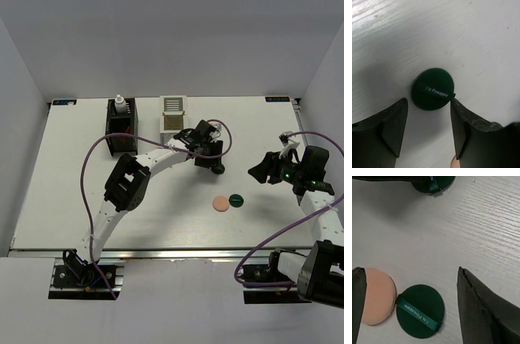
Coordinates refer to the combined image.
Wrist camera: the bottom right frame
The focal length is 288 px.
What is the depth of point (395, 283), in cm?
30.6
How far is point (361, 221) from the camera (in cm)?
33.8
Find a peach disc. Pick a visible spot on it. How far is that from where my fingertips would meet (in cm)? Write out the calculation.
Where the fingertips would meet: pixel (411, 274), depth ≈ 14.9 cm
Peach disc: pixel (375, 295), depth ≈ 30.5 cm
Forward = object depth − fingertip depth = 30.5 − 14.9 = 15.6 cm
Right of the fingertips ≈ -4.4 cm
Down from the fingertips ≈ 4.0 cm
Total distance = √(forward² + right² + down²) = √(15.6² + (-4.4)² + 4.0²) = 16.7 cm
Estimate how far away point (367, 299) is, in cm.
30.8
